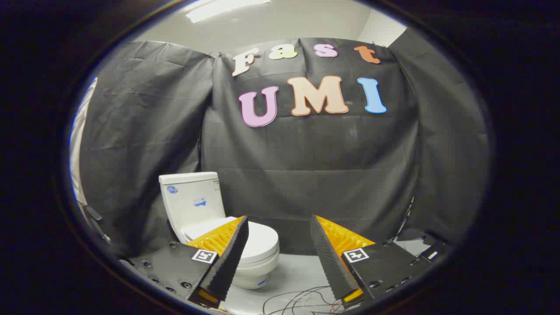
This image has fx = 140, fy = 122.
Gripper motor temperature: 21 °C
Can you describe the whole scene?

A white toilet stands on a pale floor in front of hanging black cloth, with some dark cables lying nearby. Colourful letters on the cloth spell "Fast UMI". The two fingers of a gripper reach in from the lower left and lower right of the round fisheye view.

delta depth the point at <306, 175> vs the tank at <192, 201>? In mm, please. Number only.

222

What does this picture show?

A fisheye view past two black and orange gripper fingers shows a white toilet in front of black cloth hung with colourful letters.

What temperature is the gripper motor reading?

21 °C

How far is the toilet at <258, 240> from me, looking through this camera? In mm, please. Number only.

485

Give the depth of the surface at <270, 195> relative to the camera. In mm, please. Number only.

893

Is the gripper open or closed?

The gripper is open, with its two fingers apart.

